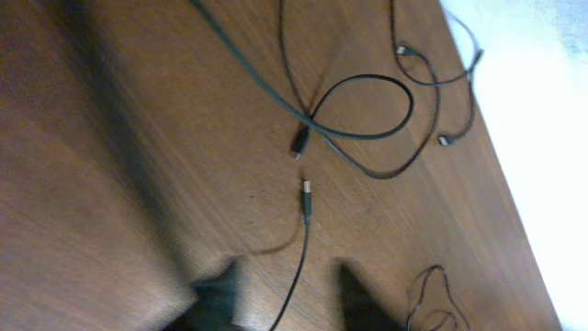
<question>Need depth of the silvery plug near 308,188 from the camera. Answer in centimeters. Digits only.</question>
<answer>33.4</answer>
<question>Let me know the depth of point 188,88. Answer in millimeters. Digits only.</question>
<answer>255</answer>
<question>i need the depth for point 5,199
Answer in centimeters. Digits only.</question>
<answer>20.6</answer>
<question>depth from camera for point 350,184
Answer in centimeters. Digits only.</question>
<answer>36.8</answer>
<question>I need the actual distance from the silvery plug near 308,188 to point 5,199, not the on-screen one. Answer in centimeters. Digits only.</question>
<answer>25.2</answer>
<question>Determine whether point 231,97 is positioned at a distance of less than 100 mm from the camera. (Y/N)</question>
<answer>N</answer>
